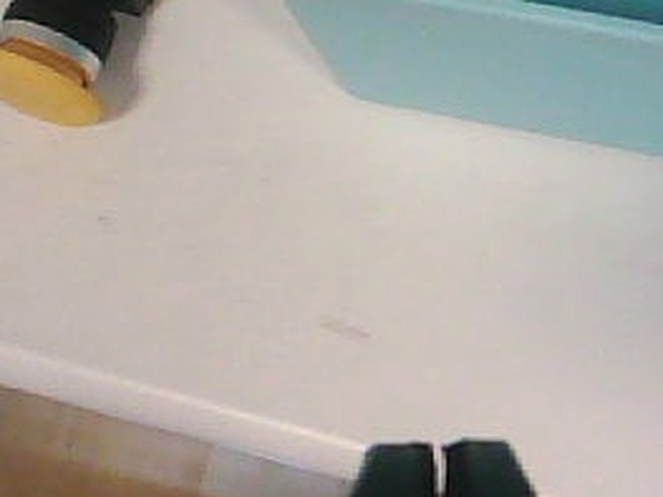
[INFO] estimated depth of the spot at [386, 1]: 26.5 cm
[INFO] estimated depth of the spot at [286, 94]: 36.5 cm
[INFO] estimated depth of the spot at [89, 64]: 34.9 cm
[INFO] estimated depth of the spot at [606, 329]: 33.9 cm
[INFO] estimated depth of the spot at [64, 364]: 35.5 cm
[INFO] estimated depth of the spot at [639, 205]: 34.5 cm
